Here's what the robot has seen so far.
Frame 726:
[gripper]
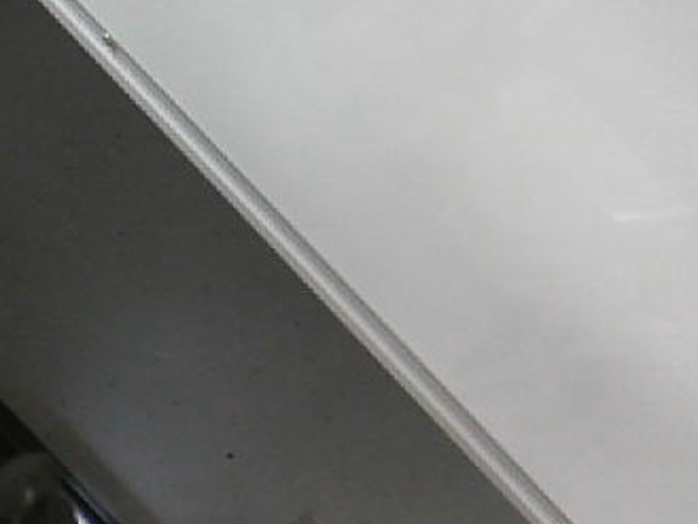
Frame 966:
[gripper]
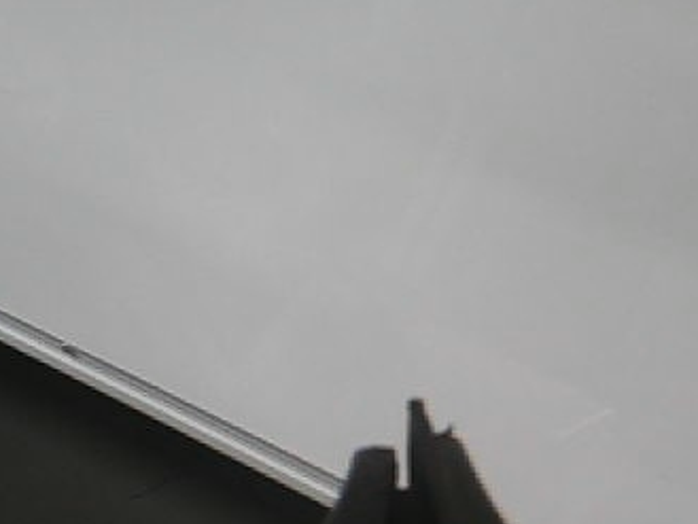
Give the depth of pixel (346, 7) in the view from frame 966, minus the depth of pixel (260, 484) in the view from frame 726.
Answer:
-63.3 cm
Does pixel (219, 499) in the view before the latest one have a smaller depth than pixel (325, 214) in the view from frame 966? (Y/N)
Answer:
N
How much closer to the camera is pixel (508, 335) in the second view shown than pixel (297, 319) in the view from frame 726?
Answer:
66.2 cm
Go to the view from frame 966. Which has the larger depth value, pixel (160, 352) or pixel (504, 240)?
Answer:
Pixel (160, 352)
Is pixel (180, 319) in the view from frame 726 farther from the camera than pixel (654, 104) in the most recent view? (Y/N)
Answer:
Y
